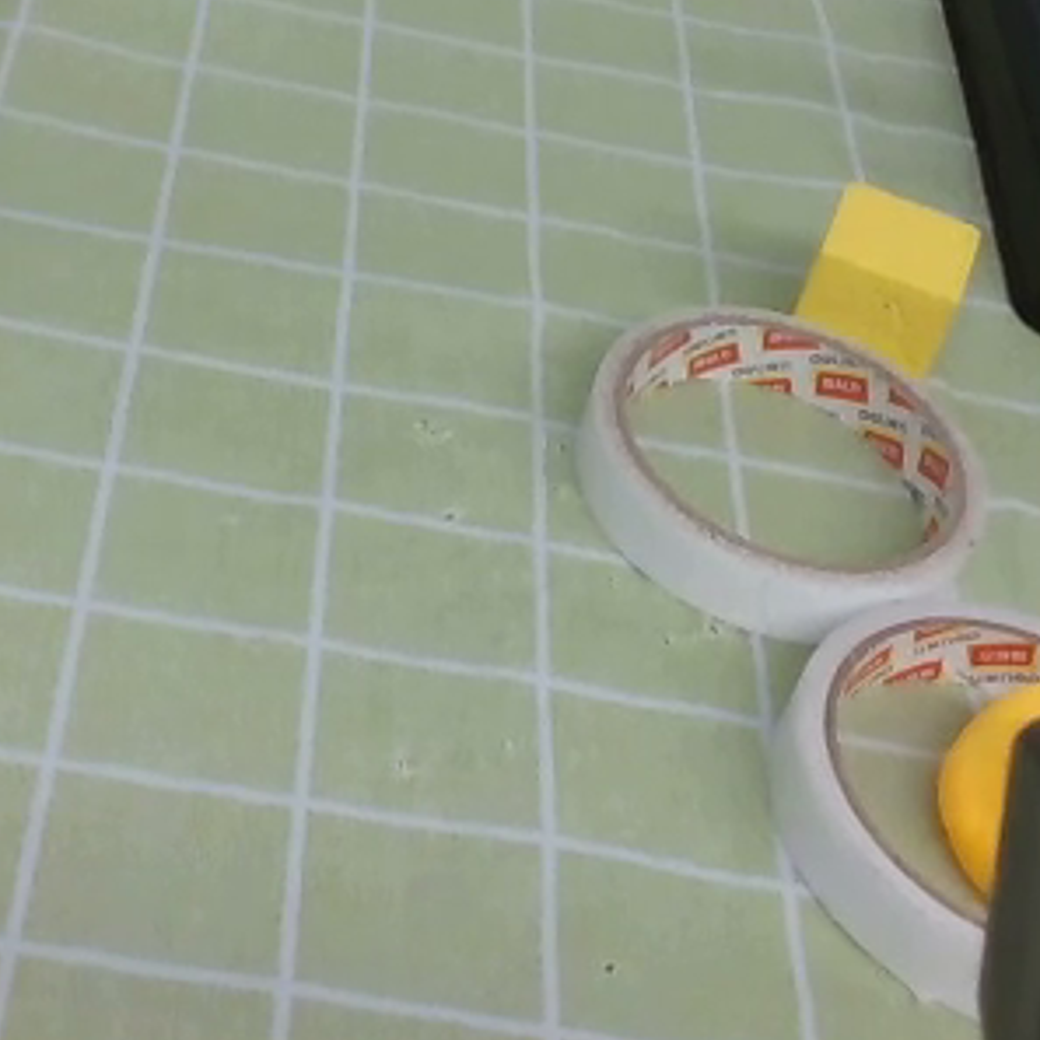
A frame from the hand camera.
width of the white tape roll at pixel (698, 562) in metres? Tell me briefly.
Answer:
Just about 0.092m.
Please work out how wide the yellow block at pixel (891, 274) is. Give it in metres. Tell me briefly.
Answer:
Close to 0.034m.
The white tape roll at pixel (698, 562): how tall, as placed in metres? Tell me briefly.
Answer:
It's 0.015m tall.
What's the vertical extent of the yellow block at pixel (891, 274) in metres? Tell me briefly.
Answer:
Its top is 0.039m up.
